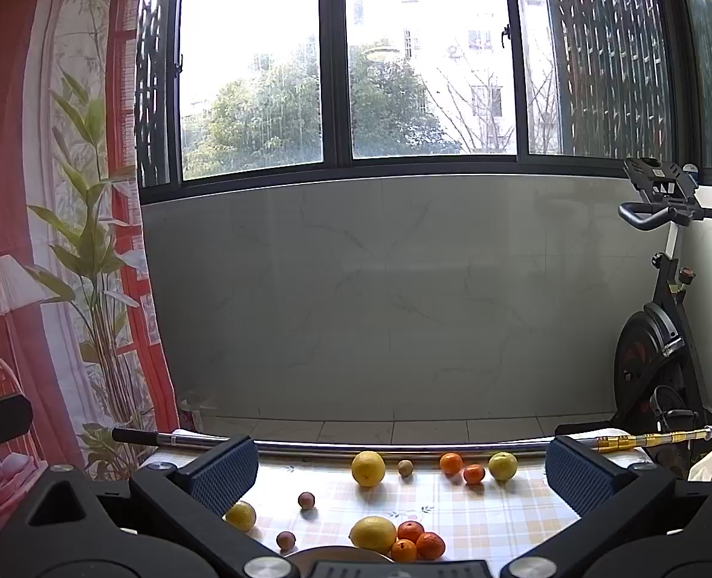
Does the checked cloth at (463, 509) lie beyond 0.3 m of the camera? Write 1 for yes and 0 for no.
1
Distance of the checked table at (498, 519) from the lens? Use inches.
22 in
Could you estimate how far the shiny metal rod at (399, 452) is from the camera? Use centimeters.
74 cm
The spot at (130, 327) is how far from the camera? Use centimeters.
115 cm
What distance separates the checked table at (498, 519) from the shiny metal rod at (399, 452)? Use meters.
0.22 m
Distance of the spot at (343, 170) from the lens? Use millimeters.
1759 mm
